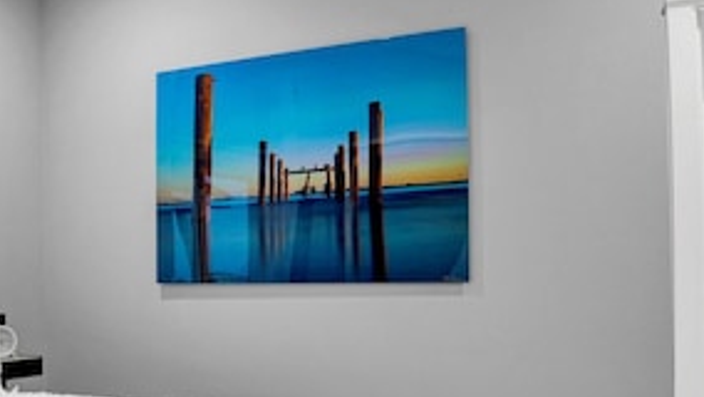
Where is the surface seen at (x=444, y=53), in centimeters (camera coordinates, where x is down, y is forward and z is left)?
(-57, 407, -36)

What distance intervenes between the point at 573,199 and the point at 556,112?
1.11 ft

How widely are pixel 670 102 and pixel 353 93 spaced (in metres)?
1.23

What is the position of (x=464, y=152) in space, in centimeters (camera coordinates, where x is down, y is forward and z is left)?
(-17, 401, -43)

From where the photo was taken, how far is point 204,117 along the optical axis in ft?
14.9

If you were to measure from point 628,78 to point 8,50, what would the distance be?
2914 millimetres

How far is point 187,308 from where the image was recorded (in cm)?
454

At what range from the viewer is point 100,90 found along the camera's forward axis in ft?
15.9

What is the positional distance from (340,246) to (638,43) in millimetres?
1373

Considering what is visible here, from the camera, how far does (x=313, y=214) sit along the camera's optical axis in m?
4.27

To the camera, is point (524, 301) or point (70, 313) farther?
point (70, 313)

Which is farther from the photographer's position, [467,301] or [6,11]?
[6,11]

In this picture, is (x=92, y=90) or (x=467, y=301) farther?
(x=92, y=90)

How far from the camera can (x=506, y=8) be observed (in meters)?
4.02

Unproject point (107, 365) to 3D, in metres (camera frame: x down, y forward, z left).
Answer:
(0.83, 4.71, 1.22)

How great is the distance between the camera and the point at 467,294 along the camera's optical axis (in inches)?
157

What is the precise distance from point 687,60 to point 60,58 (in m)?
2.96

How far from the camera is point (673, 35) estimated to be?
12.2ft

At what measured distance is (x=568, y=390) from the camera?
3.79 m

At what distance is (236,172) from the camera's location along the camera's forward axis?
4.46 meters

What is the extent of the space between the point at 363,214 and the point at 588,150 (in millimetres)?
924
